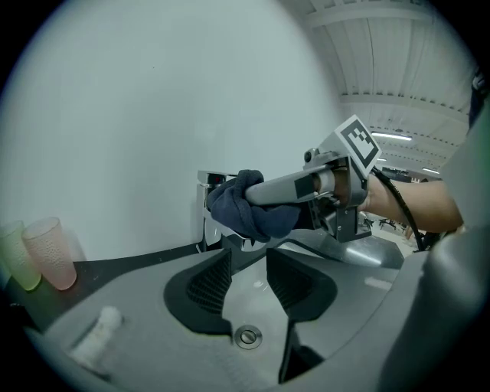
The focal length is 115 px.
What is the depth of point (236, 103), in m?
0.260
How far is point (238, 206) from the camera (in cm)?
11.7
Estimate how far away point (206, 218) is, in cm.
19.3
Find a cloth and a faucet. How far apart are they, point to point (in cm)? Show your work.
Cloth: at (246, 211), depth ~ 11.5 cm
Faucet: at (203, 203), depth ~ 19.2 cm
Offset across the image ~ 7.4 cm
Depth offset = 19.2 - 11.5 = 7.7 cm
Total distance = sqrt(offset across the image**2 + depth offset**2) = sqrt(7.4**2 + 7.7**2) = 10.7 cm
